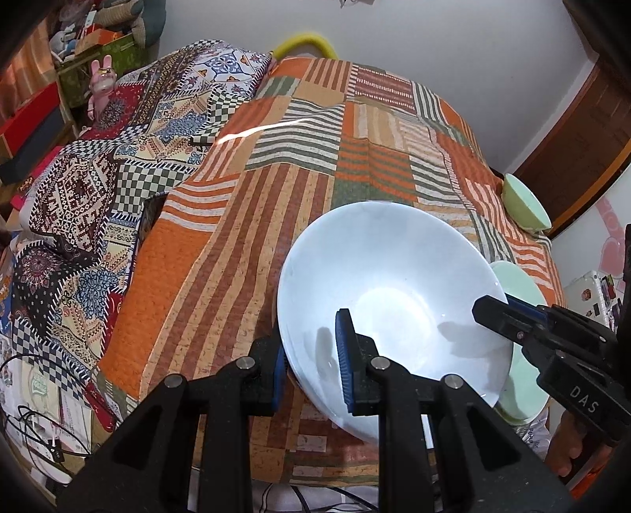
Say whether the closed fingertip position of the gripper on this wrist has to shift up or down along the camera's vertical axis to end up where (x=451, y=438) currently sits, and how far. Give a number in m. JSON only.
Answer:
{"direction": "down", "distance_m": 0.016}

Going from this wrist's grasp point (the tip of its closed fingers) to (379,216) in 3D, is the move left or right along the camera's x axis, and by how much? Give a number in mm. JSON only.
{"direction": "right", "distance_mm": 41}

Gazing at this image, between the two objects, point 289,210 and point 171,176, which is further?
point 171,176

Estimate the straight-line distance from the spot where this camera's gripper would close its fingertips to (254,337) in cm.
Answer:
5.9

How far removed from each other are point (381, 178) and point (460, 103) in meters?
1.701

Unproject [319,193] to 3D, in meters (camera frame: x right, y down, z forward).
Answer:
(0.003, -0.068, 0.263)

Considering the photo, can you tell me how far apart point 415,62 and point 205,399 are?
5.665 ft

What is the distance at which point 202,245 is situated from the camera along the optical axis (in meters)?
0.224

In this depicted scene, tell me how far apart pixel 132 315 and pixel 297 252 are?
167 millimetres

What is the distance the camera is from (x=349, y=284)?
0.498 feet

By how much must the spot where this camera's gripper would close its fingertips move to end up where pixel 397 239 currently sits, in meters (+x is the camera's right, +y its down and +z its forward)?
(0.055, -0.045, 0.028)

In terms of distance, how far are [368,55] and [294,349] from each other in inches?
62.45

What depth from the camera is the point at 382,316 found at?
0.155m

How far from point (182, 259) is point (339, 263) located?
0.510 ft

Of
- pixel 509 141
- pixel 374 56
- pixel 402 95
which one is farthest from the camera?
pixel 509 141

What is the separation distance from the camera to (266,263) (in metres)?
0.200

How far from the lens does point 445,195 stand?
0.320m

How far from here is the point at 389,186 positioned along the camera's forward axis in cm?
30.1

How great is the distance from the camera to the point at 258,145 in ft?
1.045

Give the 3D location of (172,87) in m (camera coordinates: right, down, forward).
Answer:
(-0.364, -0.423, 0.421)

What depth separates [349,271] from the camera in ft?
0.495

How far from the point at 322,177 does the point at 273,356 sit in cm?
23.6

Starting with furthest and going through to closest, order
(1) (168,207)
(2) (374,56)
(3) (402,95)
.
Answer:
(2) (374,56) > (3) (402,95) > (1) (168,207)

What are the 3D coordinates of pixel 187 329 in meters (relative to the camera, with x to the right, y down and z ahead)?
(-0.101, 0.058, 0.165)

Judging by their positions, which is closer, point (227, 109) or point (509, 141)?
point (227, 109)

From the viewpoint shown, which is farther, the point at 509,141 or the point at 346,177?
the point at 509,141

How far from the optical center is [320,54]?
3.426ft
